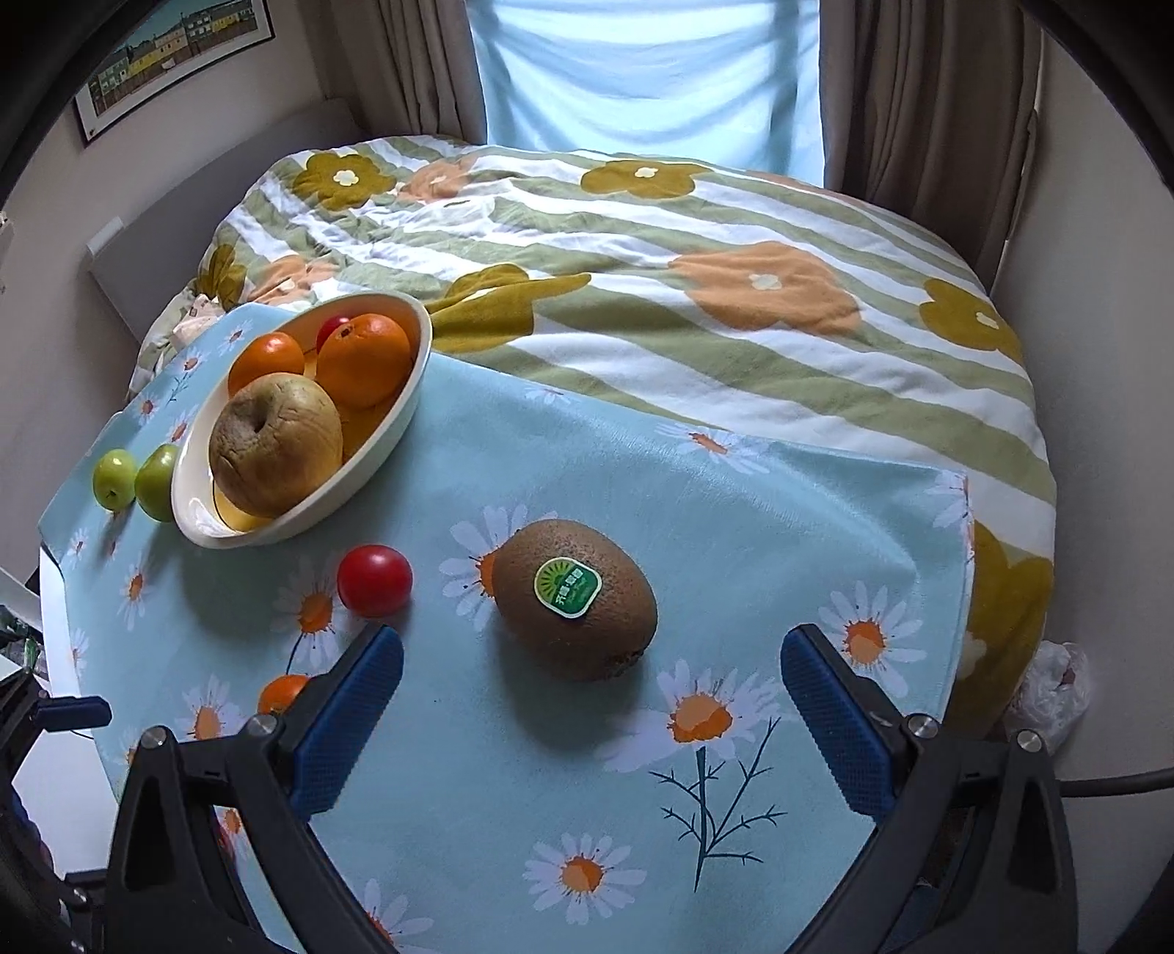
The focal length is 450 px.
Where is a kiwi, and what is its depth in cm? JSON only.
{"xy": [574, 598], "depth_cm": 13.9}
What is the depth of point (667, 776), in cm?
13.7
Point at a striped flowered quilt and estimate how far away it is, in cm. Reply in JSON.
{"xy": [697, 243], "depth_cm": 64.2}
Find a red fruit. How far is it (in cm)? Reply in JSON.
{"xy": [374, 579], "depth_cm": 16.3}
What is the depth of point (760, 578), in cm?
17.2
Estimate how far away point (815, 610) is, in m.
0.162
